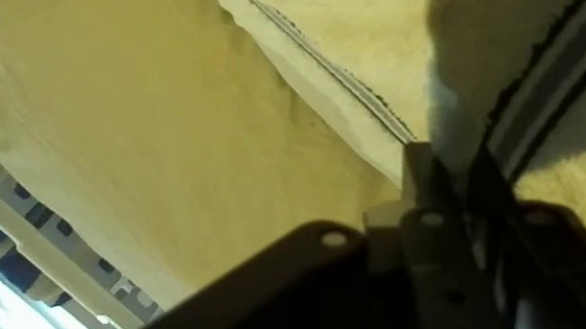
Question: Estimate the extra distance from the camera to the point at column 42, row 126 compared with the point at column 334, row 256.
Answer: approx. 47.2 centimetres

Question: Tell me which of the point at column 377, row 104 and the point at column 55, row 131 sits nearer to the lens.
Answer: the point at column 377, row 104

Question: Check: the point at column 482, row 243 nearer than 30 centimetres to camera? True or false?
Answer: true

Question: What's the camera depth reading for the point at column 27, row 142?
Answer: approx. 62.0 centimetres

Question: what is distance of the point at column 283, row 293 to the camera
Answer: approx. 10.7 centimetres

